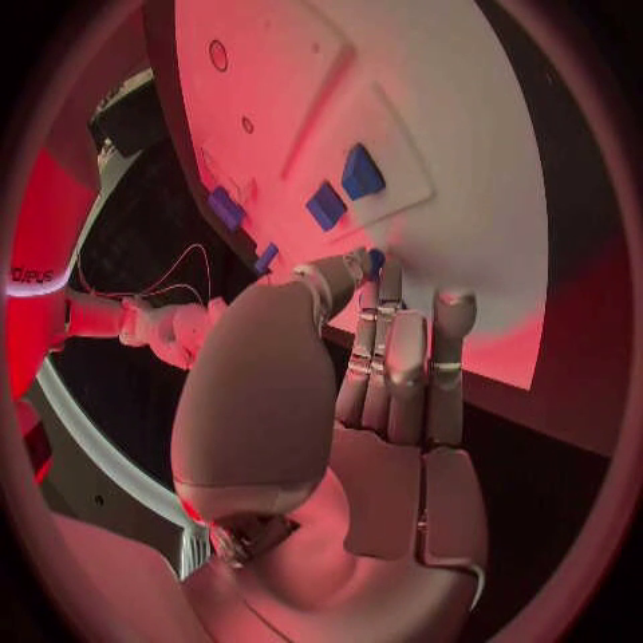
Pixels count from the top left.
* **estimated depth of the point at (314, 139) (centimetres):** 9
* **d(the point at (391, 212), the point at (405, 239)) (centimetres):** 2
* **nearer item, the point at (322, 123) vs the point at (344, 322):** point at (322, 123)
* **the point at (271, 174) depth value (centimetres):** 14
